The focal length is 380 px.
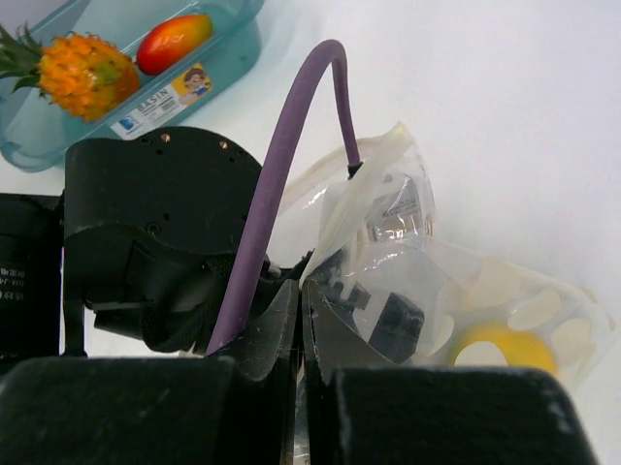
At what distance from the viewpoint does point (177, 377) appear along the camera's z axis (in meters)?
0.033

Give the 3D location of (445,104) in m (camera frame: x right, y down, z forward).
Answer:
(0.142, -0.139, 0.398)

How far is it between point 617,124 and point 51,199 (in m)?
0.445

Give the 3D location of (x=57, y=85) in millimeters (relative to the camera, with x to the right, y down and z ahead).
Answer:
(-298, -178, 443)

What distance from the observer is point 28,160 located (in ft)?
1.384

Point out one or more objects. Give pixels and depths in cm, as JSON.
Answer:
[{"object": "lemon", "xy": [495, 349], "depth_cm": 30.0}, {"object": "tray", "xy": [233, 45], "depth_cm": 43.6}]

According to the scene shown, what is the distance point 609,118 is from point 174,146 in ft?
1.300

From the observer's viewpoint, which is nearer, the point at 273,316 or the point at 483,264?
the point at 273,316

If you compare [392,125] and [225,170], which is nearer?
[225,170]

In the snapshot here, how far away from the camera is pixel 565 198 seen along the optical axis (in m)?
0.331

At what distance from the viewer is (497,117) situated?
0.376m

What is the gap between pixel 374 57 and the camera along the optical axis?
44.7cm

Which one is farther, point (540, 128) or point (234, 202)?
point (540, 128)

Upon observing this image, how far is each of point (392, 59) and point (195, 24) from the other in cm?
26.0

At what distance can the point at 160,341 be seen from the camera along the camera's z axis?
0.543ft

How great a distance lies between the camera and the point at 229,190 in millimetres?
135

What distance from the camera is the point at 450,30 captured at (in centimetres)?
43.2

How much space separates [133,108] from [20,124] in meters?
0.191
